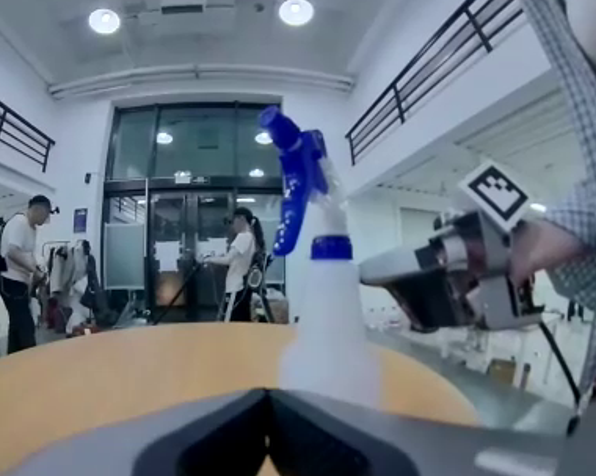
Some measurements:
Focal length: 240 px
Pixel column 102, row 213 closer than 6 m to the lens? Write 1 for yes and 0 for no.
1

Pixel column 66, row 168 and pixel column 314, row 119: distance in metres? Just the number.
4.15

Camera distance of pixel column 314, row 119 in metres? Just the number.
3.89

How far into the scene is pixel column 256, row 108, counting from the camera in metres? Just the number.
4.03

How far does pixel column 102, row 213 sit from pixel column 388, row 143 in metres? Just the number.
4.43

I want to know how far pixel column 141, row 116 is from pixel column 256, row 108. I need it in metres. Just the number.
2.06

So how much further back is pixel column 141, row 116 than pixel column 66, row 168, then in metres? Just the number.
0.81

